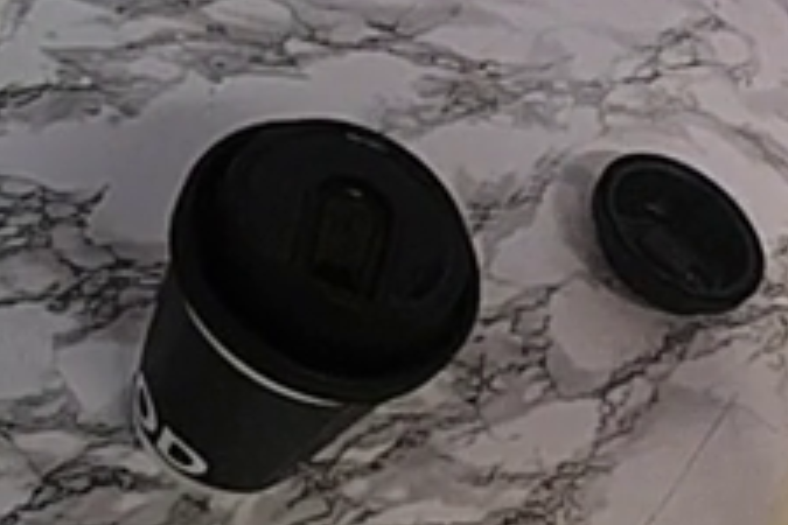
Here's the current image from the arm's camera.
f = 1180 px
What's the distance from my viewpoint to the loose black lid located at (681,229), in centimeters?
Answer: I'd say 53.8 centimeters.
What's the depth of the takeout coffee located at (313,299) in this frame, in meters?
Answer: Its depth is about 0.296 meters.
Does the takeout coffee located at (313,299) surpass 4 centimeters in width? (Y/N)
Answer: Y
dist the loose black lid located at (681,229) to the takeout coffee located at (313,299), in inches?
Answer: Just about 11.8 inches.
